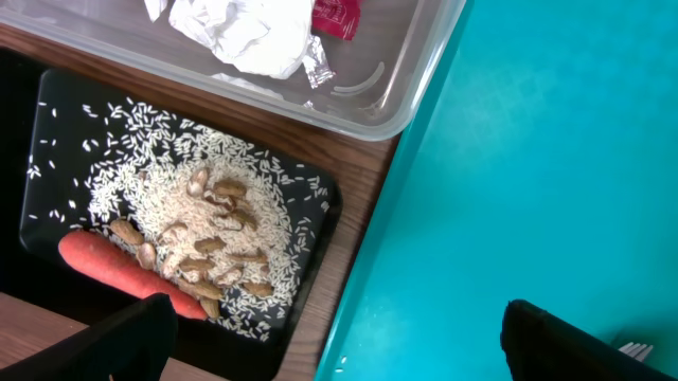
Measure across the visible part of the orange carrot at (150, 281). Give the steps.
Actual size: about 12.5 cm
Opposite edges: (60, 240), (201, 305)
Size in pixels = sqrt((201 - 60)^2 + (305 - 240)^2) = 155 px
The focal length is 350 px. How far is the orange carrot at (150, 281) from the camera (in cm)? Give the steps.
Depth = focal length * actual size / size in pixels = 350 * 12.5 / 155 = 28.2 cm
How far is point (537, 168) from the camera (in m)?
0.252
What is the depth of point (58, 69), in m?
0.267
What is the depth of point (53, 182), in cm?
28.9
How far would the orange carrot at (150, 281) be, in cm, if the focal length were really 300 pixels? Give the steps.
Depth = focal length * actual size / size in pixels = 300 * 12.5 / 155 = 24.2 cm
